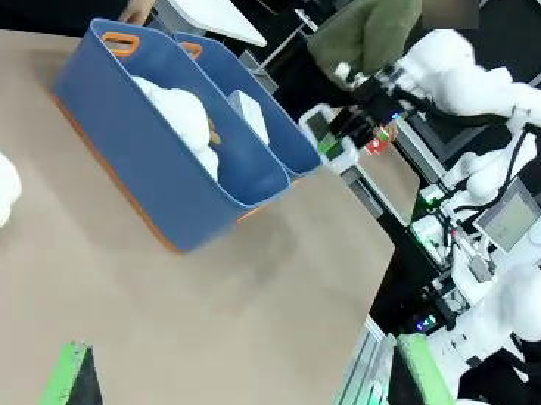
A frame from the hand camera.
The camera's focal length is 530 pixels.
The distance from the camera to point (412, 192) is 2.65 m.
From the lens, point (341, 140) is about 1.03 m away.
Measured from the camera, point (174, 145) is 0.52 m away.
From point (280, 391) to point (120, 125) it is 0.32 m.
